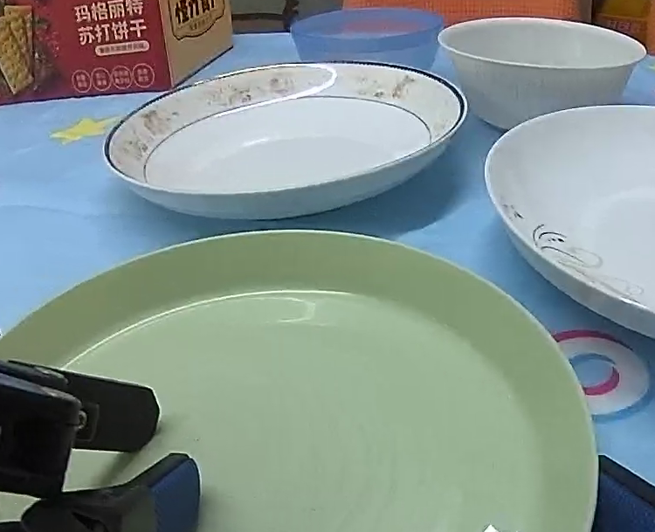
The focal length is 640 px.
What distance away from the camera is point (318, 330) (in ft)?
0.613

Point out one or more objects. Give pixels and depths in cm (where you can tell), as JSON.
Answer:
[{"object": "white bowl", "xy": [541, 68]}, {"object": "blue bowl", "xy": [365, 35]}, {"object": "red cracker box", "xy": [88, 7], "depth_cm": 44.3}, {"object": "green plate", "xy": [324, 435], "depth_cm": 15.5}]

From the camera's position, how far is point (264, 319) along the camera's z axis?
7.63 inches

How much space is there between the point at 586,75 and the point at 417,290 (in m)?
0.173

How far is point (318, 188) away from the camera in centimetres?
24.4

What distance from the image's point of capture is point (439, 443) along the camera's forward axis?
0.147 metres

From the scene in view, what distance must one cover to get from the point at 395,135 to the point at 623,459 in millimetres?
216

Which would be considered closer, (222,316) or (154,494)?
(154,494)

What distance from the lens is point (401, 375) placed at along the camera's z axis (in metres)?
0.168

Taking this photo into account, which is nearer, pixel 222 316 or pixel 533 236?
pixel 222 316

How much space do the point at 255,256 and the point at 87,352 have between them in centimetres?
6.1

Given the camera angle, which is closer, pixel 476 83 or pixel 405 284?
pixel 405 284

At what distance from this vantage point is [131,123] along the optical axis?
1.075 ft

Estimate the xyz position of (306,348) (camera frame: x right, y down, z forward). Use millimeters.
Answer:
(-6, 23, 181)

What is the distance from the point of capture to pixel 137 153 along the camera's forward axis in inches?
12.49

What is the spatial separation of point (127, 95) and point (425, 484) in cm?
41.7

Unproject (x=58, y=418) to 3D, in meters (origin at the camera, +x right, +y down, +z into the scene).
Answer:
(-0.049, 0.026, 0.107)

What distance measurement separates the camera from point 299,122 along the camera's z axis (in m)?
0.361
